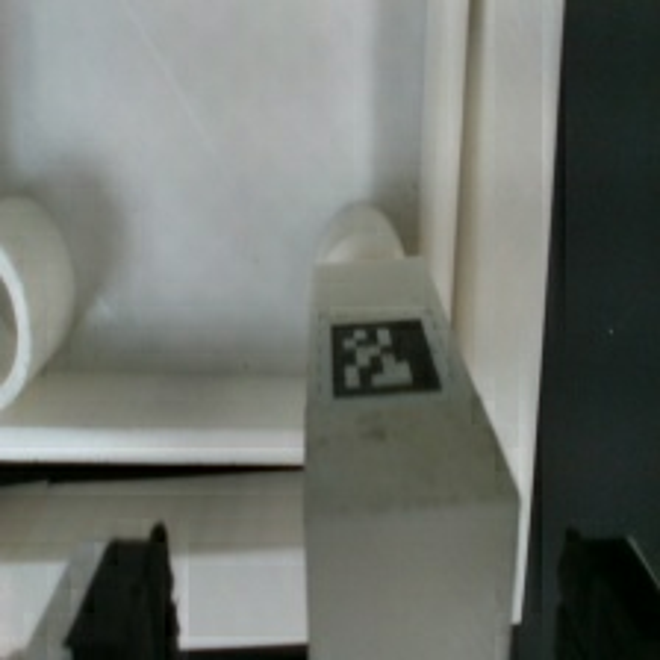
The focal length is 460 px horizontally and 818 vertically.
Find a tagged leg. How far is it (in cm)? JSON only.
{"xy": [399, 443], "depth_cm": 7.6}
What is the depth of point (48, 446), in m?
0.146
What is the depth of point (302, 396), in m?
0.161
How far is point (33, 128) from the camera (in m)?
0.154
